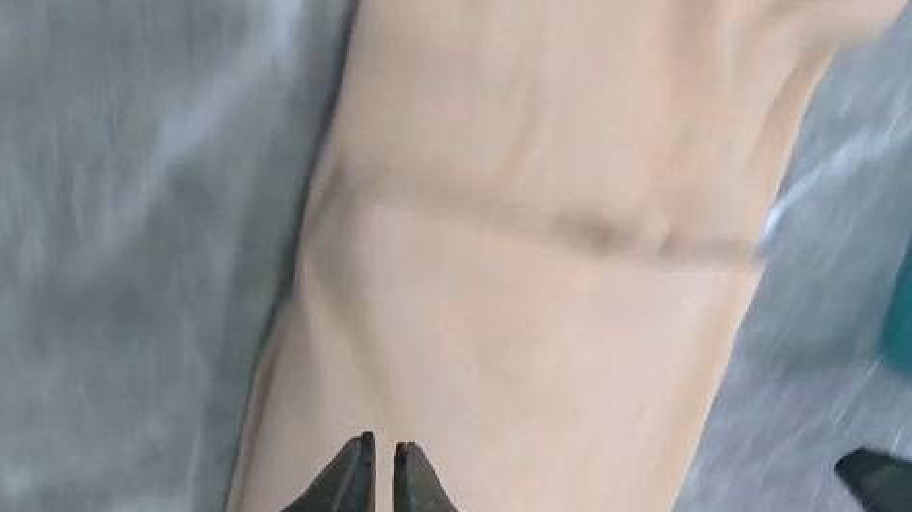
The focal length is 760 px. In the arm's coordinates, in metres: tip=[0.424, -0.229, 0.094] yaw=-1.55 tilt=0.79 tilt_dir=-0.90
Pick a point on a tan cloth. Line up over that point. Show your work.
Tan cloth: at (583, 76)
Where the gripper would land: (211, 335)
Gap right in the picture ≈ 0.130 m
Gap up in the picture ≈ 0.061 m
Picture right, in the arm's axes = (cos(yaw), sin(yaw)) = (cos(-1.55), sin(-1.55)) = (0.021, -1.000)
Picture up, in the arm's axes = (-sin(yaw), cos(yaw)) = (1.000, 0.021)
Move = gap right × picture right + gap up × picture up = 0.130 × (0.021, -1.000) + 0.061 × (1.000, 0.021) = (0.064, -0.129) m
Goal = tip + move = (0.424, -0.229) + (0.064, -0.129) = (0.488, -0.358) m
Length of the move = √(0.064² + (-0.129)²) = 0.144 m
Lined up before moving (within 0.02 m)? 0.144 ≥ 0.02, so no
